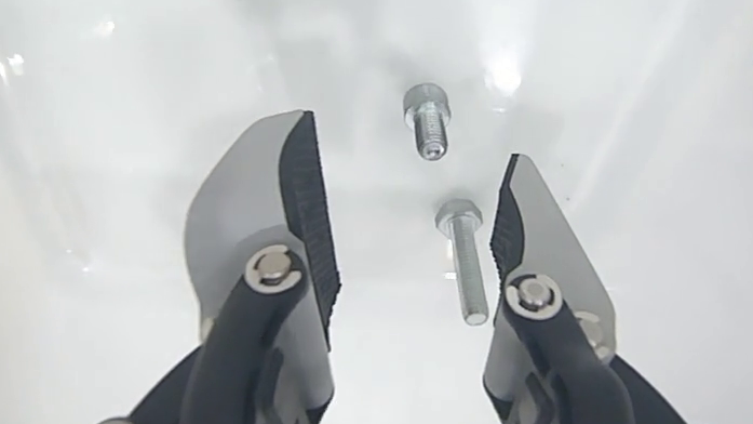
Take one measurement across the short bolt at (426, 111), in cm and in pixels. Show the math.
True size ≈ 2.1 cm
Edges: (426, 83), (426, 160)
Size in pixels = 160 - 83 = 77 px
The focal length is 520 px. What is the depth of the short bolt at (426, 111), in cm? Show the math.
Depth = focal length × true size / size in pixels = 520 × 2.1 / 77 = 14.2 cm
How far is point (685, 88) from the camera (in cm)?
14.9
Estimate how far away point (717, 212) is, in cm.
18.6
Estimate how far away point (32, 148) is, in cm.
14.4
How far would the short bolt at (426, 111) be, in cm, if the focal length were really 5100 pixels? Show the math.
Depth = focal length × true size / size in pixels = 5100 × 2.1 / 77 = 139.1 cm
